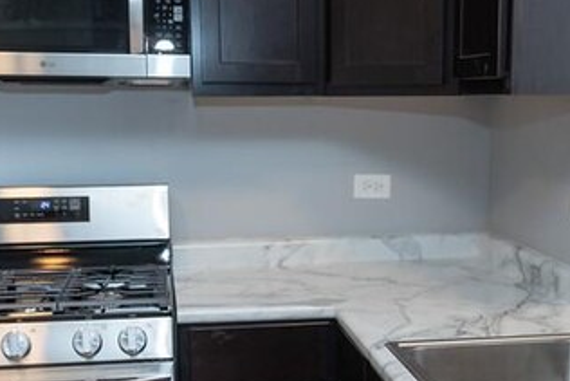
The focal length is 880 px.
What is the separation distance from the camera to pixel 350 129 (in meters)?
2.94

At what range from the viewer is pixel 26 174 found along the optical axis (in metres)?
2.79

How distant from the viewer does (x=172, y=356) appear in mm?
2213

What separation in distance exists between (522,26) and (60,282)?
4.60ft

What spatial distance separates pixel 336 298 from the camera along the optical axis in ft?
7.88

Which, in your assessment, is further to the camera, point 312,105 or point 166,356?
point 312,105

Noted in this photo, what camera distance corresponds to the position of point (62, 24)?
2.37m

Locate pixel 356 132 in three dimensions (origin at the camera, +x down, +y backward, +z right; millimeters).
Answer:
(-190, -2945, 237)

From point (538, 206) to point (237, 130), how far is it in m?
0.98

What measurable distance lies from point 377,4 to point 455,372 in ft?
3.61

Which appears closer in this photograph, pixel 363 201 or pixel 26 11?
pixel 26 11

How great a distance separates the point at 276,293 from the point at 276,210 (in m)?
0.50

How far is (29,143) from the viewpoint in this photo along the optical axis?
2.78m

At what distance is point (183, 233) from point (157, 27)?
0.75 meters

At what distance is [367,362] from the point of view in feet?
6.59

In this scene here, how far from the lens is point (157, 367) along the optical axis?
7.23ft

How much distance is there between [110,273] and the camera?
2594 millimetres

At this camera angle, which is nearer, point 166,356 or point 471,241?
point 166,356

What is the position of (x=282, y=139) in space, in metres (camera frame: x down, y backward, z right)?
(-0.16, -2.91, -0.01)

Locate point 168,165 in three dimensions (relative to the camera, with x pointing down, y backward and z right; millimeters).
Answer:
(-79, -2857, -372)

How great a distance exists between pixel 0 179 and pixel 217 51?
83cm
